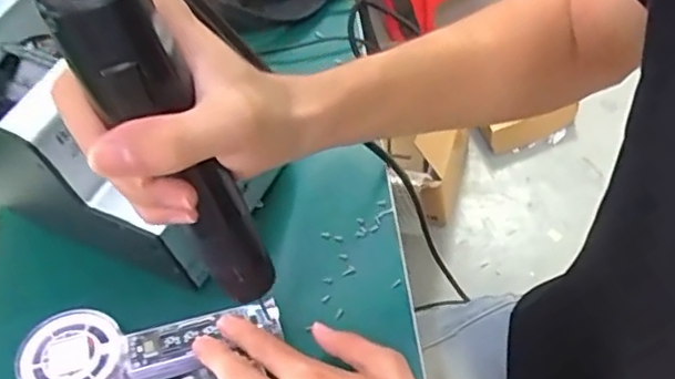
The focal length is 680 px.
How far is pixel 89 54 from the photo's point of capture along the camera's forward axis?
269 mm

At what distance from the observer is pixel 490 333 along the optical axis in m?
0.611

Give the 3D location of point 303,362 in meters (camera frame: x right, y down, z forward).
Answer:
(-0.019, 0.099, 0.390)

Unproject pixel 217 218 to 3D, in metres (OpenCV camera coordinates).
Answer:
(-0.057, 0.015, 0.347)

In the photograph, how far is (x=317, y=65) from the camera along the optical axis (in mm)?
615

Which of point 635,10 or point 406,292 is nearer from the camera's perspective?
point 635,10

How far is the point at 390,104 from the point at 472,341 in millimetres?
321

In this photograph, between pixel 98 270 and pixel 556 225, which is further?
pixel 556 225

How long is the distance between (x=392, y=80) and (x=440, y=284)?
0.914 metres

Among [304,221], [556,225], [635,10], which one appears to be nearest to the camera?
[635,10]

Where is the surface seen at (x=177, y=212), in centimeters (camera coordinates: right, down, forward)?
(-6.9, 1.1, 31.6)

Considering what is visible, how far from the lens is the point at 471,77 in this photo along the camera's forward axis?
0.392 metres

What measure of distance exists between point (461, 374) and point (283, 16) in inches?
14.08

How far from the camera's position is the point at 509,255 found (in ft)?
4.271

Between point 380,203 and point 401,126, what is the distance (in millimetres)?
137

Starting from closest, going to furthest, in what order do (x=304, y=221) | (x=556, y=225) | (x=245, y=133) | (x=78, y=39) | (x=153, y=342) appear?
(x=78, y=39)
(x=245, y=133)
(x=153, y=342)
(x=304, y=221)
(x=556, y=225)

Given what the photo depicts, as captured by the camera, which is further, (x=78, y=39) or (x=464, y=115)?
(x=464, y=115)

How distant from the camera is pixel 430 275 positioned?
124.6cm

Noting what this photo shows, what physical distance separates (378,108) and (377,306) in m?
0.163

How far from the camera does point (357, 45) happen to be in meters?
0.615

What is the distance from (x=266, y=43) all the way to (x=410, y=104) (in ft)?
0.893

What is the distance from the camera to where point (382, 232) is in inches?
19.86

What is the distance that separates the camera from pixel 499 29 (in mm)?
402
